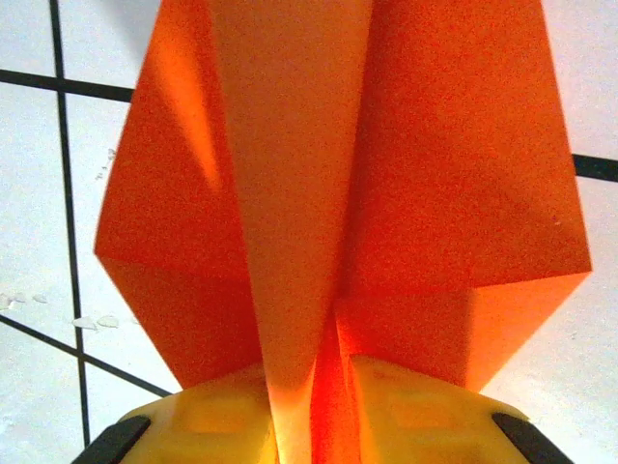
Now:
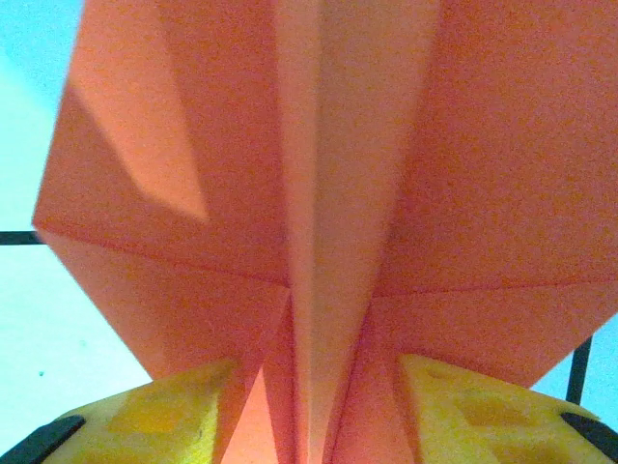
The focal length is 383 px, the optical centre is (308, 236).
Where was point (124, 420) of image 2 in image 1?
on the gripper
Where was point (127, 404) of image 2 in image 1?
on the gripper
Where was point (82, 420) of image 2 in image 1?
on the gripper
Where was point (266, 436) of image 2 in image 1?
out of view
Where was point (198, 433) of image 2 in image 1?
on the gripper
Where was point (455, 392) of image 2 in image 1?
on the gripper
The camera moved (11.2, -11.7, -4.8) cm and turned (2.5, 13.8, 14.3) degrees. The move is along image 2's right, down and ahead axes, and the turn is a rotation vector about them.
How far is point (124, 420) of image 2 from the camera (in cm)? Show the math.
Match in image 1: it moves with the camera, so can't triangulate
Depth ≈ 6.7 cm
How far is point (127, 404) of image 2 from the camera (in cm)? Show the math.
Match in image 1: it moves with the camera, so can't triangulate
Depth ≈ 7.0 cm
